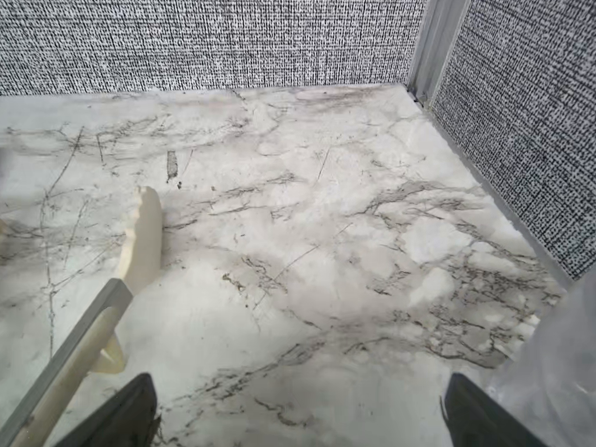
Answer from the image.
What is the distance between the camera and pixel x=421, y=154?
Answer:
302 mm
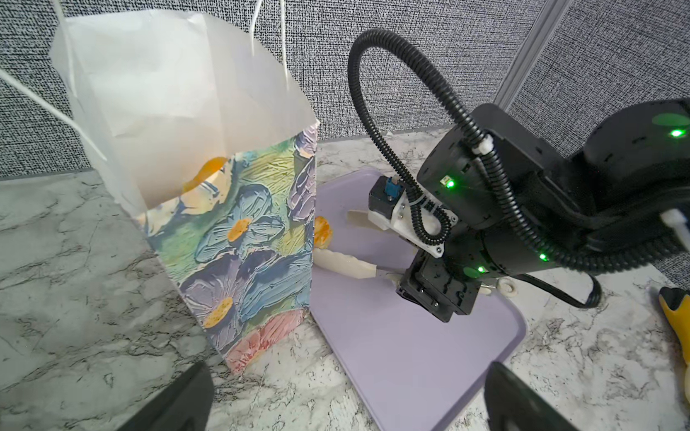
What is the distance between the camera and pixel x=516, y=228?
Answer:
185 mm
